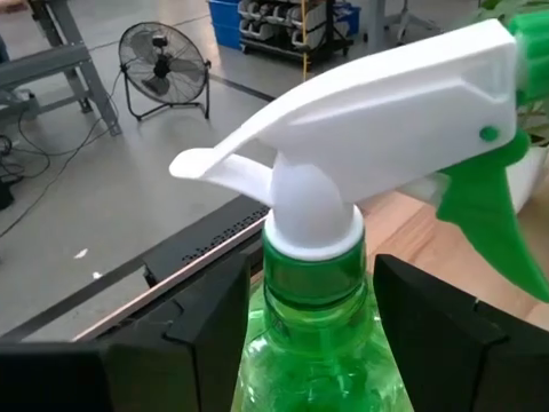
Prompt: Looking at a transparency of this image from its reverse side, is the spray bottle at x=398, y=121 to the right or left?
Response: left

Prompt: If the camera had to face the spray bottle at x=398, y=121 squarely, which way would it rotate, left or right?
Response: right

